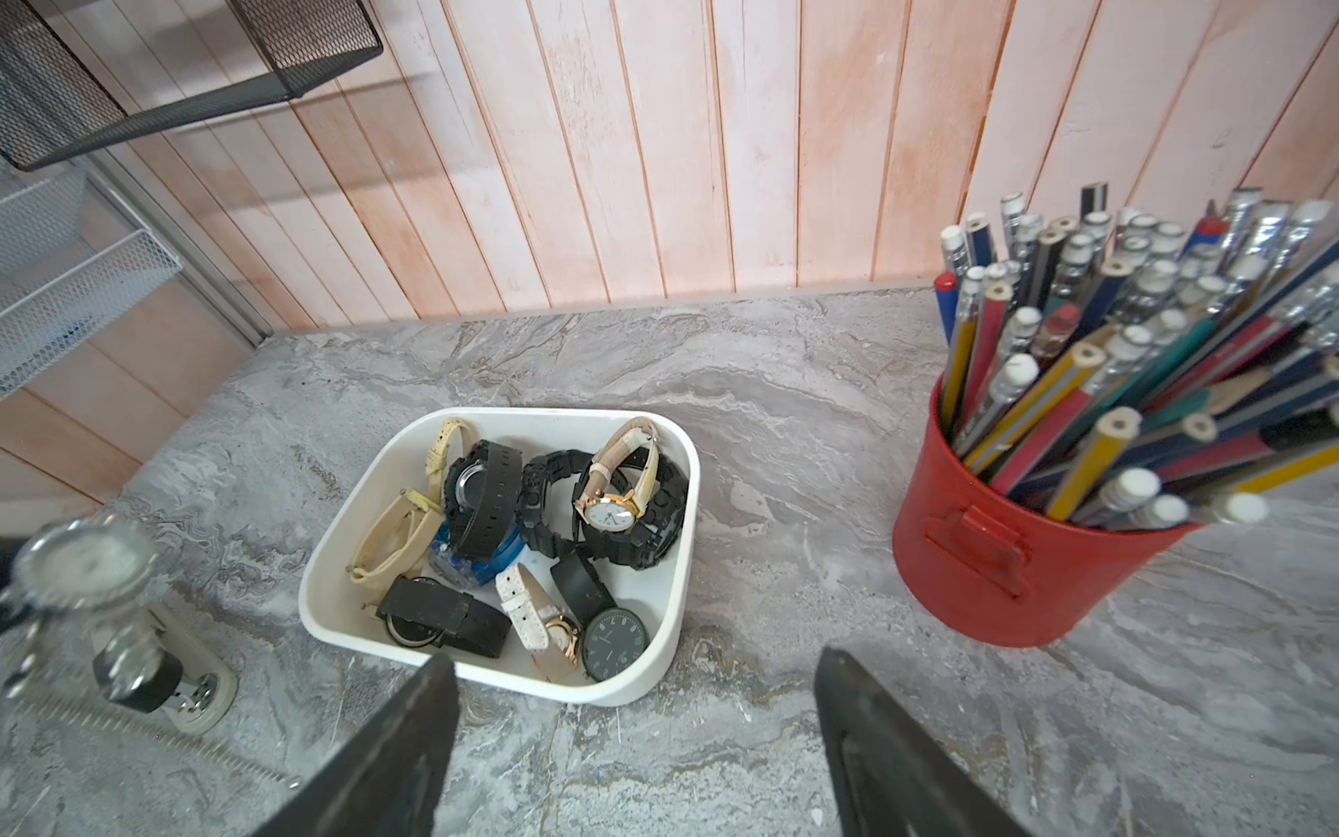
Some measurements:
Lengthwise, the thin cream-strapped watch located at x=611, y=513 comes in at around 8 centimetres.
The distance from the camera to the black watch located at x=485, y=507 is 29 centimetres.
